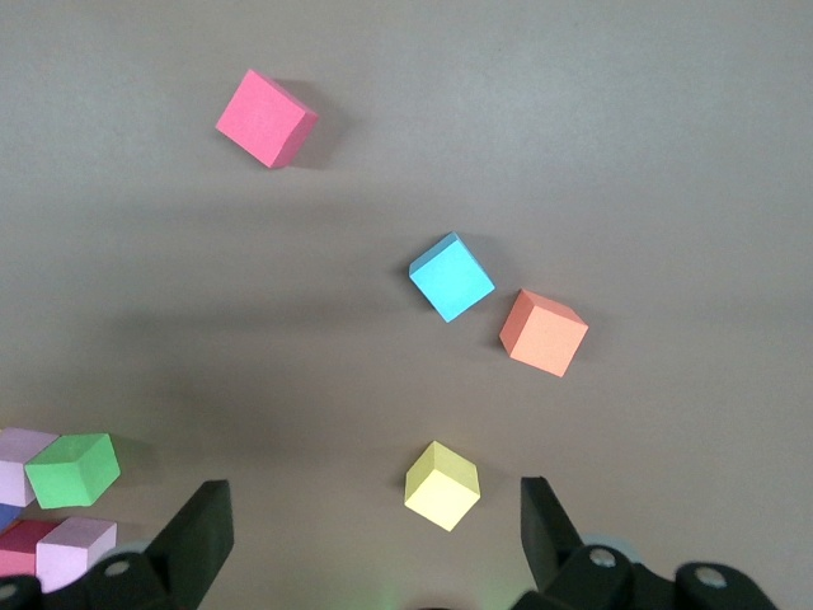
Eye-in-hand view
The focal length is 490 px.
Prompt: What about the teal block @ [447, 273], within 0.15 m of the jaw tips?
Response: nope

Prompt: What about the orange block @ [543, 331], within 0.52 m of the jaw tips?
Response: yep

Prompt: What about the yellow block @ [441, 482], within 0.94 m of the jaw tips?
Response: yep

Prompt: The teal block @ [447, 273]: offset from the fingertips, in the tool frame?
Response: right 0.050 m / up 0.055 m / forward 0.315 m

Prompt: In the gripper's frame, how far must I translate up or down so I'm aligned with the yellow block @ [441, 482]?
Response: down 0.176 m

